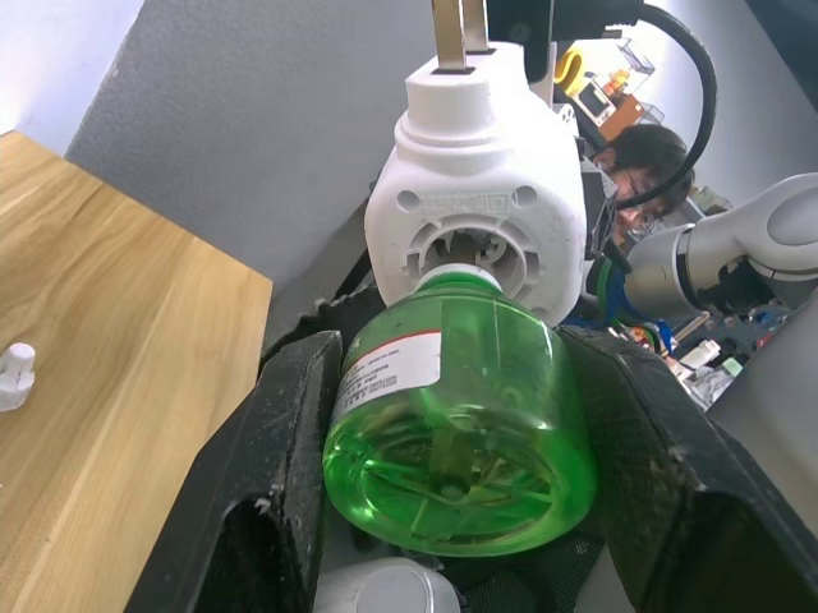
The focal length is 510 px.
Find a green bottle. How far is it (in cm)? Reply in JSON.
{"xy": [458, 454], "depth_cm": 7.3}
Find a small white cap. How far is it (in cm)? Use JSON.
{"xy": [18, 358], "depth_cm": 28.0}
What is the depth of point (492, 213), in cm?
10.7
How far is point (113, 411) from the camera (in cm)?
33.3
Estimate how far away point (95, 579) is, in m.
0.26
